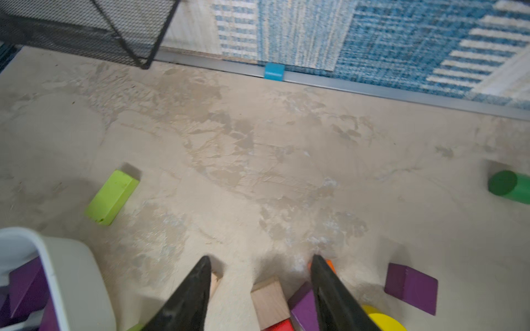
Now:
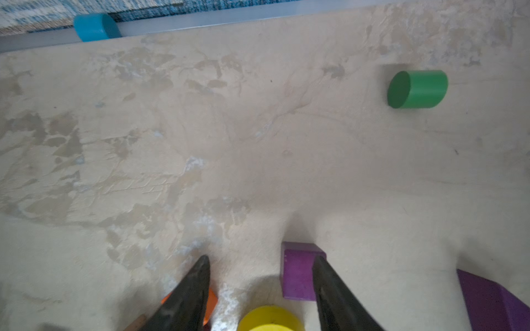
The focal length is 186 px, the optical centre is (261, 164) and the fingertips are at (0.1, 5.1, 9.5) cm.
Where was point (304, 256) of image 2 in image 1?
[423, 278]
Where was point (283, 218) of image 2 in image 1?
[391, 245]
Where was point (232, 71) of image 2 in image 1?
[366, 128]
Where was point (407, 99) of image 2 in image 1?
[510, 192]
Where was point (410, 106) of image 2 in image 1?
[509, 198]
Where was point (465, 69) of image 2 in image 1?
out of view
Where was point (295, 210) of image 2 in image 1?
[402, 243]
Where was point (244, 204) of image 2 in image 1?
[363, 224]
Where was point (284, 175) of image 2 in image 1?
[396, 214]
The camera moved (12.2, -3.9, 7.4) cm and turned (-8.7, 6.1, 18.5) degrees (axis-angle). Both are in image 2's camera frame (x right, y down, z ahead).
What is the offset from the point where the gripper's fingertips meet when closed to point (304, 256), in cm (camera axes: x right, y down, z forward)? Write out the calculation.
Match in image 1: (423, 278)
Lens distortion: small
Without the rotation = (423, 278) rotated by (8.7, -6.1, -18.5) degrees = (403, 190)
Disparity in x = 403 - 304 = 99 px
Pixels from centre = 403 - 261 = 142 px
Depth = (focal length * move right - pixels from centre * move ahead) / disparity = (186 * 12.2 - 142 * 7.4) / 99 = (2269.2 - 1050.8) / 99 = 1218.4 / 99 = 12.3 cm
Right of the camera: about 2.8 cm
Down from the camera: about 5.7 cm
From the fingertips = (right, down, depth) - fingertips = (2.8, 5.7, 12.3) - (0.1, 5.1, 9.5) = (2.7, 0.6, 2.8) cm
Is that point where the fingertips would close? no
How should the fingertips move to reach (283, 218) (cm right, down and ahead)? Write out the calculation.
Match in image 1: (391, 245)
Lens distortion: small
Without the rotation = (391, 245) rotated by (8.7, -6.1, -18.5) degrees = (372, 172)
Disparity in x = 372 - 283 = 89 px
Pixels from centre = 372 - 261 = 111 px
Depth = (focal length * move right - pixels from centre * move ahead) / disparity = (186 * 12.2 - 111 * 7.4) / 89 = (2269.2 - 821.4) / 89 = 1447.8 / 89 = 16.3 cm
Right of the camera: about 1.8 cm
Down from the camera: about 4.4 cm
From the fingertips = (right, down, depth) - fingertips = (1.8, 4.4, 16.3) - (0.1, 5.1, 9.5) = (1.7, -0.7, 6.8) cm
Is that point where the fingertips would close? no
